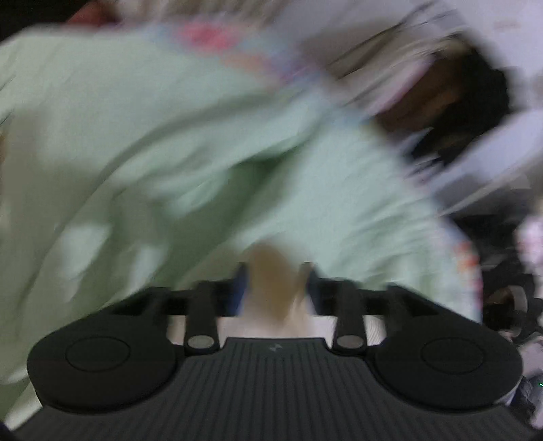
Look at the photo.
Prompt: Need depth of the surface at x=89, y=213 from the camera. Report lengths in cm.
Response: 18.7 centimeters.

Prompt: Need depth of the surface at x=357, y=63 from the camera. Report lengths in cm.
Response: 82.6 centimeters.

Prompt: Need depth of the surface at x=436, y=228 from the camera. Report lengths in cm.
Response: 37.7 centimeters.

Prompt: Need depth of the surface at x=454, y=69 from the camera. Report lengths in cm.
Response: 61.2 centimeters.

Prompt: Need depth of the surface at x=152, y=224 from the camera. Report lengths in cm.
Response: 20.7 centimeters.

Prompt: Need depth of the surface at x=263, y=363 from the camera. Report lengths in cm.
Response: 5.6 centimeters.

